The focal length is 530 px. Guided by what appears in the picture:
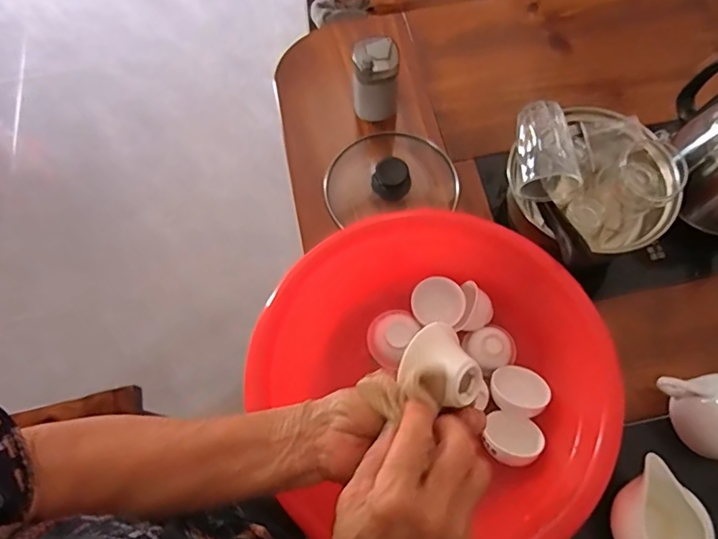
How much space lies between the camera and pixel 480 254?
52.5cm

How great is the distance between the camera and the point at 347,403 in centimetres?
35.2

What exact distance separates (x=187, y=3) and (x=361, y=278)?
1655 millimetres

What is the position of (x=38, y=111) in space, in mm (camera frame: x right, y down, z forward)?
(-1031, -509, 1704)

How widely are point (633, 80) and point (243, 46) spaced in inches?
53.47

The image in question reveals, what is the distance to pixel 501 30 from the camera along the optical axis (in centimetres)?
71.1

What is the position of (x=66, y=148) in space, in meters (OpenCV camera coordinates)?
(-0.916, -0.378, 1.657)

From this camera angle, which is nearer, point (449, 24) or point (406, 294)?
point (406, 294)

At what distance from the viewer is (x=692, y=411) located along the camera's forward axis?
48.5 centimetres

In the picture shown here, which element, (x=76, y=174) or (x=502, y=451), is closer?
(x=502, y=451)

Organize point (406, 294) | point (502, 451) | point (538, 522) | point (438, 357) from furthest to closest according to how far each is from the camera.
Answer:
point (406, 294), point (502, 451), point (538, 522), point (438, 357)

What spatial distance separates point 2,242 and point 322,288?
149.1 centimetres

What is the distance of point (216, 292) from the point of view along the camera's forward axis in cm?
146.6

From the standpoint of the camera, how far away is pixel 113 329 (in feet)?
4.594

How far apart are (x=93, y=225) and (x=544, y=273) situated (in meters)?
1.373

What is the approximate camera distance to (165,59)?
169.5cm

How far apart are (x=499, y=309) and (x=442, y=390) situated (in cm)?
22.1

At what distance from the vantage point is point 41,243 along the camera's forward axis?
1543 millimetres

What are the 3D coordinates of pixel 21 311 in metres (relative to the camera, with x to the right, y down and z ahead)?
(-0.880, 0.109, 1.380)

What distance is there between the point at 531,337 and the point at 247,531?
1.019ft

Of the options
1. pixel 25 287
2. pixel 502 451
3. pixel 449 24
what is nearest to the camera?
pixel 502 451

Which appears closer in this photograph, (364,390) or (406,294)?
(364,390)

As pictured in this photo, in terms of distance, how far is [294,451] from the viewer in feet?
1.130
